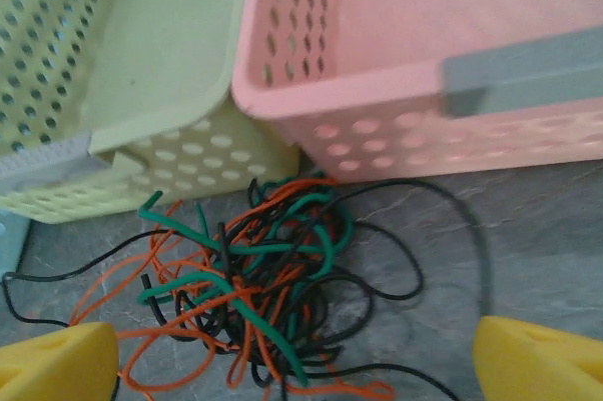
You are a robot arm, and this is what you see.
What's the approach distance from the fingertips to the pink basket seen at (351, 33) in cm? approximately 17.9 cm
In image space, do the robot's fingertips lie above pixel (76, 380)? yes
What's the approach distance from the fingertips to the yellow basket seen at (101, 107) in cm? approximately 23.1 cm
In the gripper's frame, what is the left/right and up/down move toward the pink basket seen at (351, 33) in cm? 3.5 cm right and 5.5 cm up
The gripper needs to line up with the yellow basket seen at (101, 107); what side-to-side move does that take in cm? 14.8 cm left
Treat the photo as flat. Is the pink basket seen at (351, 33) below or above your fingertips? above
